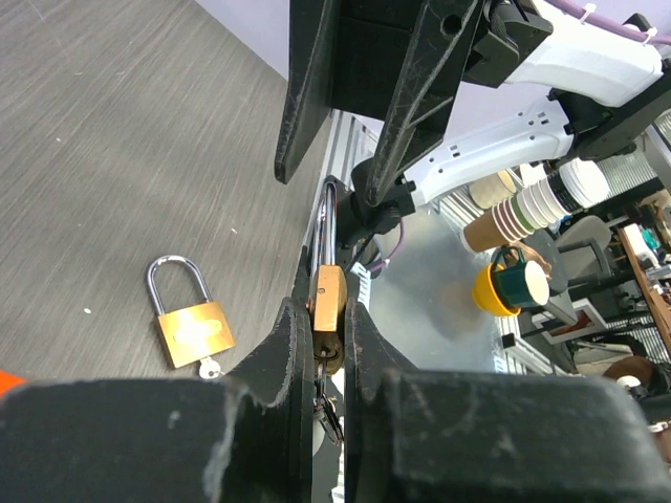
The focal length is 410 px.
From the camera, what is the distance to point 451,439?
31 mm

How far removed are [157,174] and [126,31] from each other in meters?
0.207

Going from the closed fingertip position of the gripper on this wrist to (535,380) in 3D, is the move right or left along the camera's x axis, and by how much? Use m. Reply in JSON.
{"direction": "right", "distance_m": 0.020}

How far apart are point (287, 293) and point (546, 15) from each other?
37.5 cm

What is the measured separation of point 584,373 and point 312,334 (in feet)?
12.654

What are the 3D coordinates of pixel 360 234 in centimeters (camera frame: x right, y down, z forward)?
(3.3, -2.7, 57.1)

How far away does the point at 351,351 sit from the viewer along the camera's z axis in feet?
0.303

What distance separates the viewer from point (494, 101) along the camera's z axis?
0.764 metres

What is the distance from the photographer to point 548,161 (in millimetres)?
1388

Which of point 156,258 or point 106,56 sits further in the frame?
point 106,56

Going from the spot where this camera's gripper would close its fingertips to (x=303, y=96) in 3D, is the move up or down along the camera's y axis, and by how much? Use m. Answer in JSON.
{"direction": "up", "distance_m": 0.086}

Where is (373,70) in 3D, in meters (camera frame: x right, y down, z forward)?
(0.020, -0.096, 0.216)

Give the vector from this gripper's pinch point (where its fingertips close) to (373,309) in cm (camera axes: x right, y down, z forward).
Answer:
(5.8, 6.4, 45.7)

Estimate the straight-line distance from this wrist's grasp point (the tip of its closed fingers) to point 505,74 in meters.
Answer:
0.251

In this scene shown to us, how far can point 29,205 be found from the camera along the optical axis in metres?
0.350

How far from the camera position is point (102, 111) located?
17.22 inches

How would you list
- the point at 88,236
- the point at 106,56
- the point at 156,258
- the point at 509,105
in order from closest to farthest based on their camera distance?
the point at 88,236 < the point at 156,258 < the point at 106,56 < the point at 509,105

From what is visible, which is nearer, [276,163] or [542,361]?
[276,163]

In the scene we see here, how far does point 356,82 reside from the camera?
0.223m

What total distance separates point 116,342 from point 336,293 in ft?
0.975

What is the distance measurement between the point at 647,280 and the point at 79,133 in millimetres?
3053

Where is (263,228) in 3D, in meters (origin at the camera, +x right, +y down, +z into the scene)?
(-0.093, -0.032, 0.527)

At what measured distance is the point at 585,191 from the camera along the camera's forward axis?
2.395 ft

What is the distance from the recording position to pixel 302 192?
0.612 metres

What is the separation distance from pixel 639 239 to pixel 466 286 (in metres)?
2.479

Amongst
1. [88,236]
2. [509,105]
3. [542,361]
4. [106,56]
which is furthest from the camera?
[542,361]

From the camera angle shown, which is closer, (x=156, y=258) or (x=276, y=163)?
(x=276, y=163)
